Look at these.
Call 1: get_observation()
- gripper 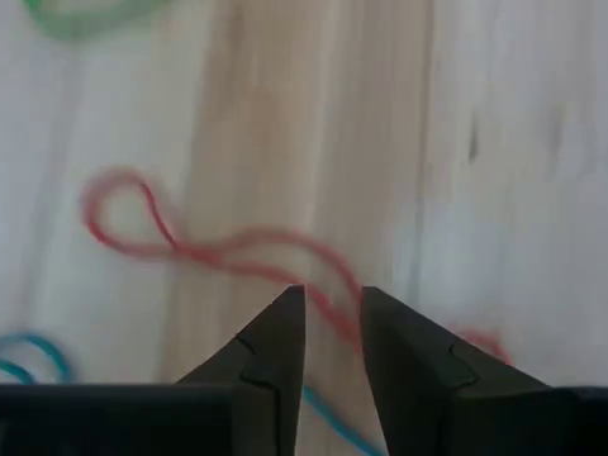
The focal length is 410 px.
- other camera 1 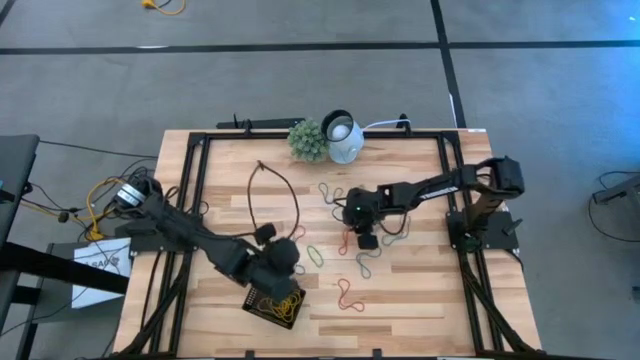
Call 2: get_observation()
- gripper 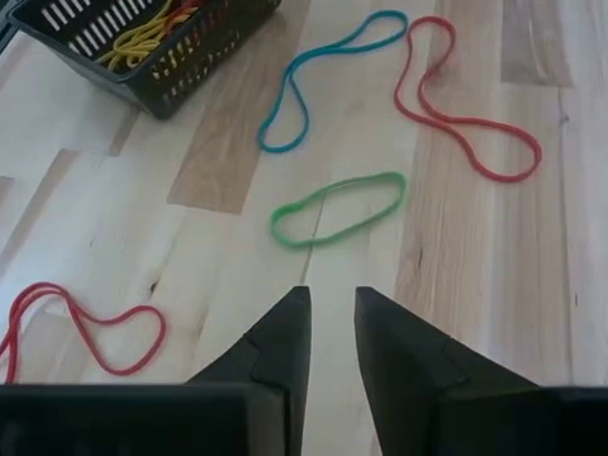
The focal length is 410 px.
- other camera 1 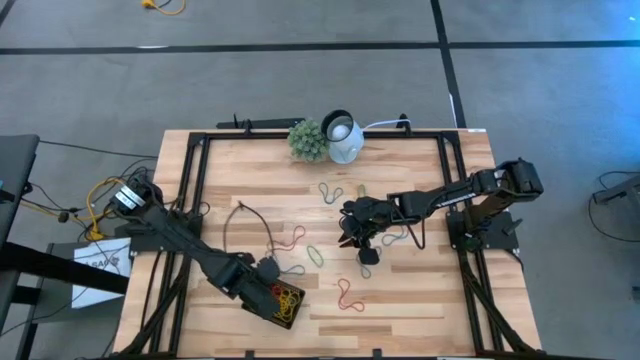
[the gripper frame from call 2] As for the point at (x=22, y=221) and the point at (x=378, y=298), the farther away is the point at (x=22, y=221).
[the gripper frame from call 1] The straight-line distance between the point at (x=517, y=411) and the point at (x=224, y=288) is 4 in.
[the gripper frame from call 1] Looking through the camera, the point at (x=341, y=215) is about 5 in away.
